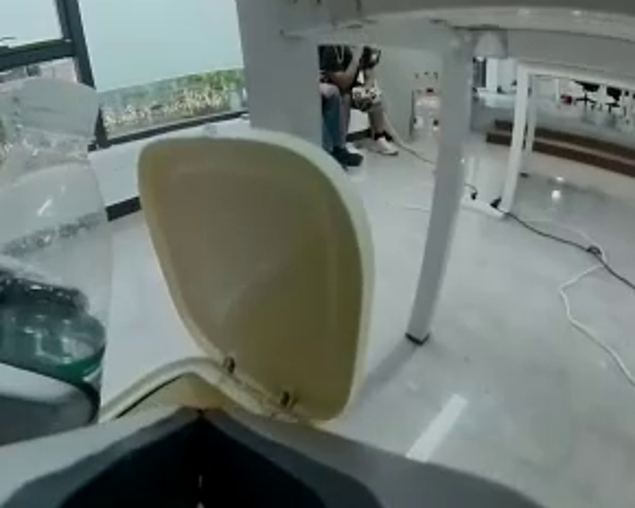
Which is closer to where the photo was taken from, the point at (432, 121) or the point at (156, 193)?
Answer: That's the point at (156, 193).
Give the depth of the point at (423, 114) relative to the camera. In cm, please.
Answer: That's 296 centimeters.
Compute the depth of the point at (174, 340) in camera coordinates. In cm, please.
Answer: About 90 centimeters from the camera.
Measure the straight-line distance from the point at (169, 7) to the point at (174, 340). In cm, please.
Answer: Estimated: 216 centimeters.
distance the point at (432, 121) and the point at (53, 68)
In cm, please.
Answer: Just about 297 centimeters.
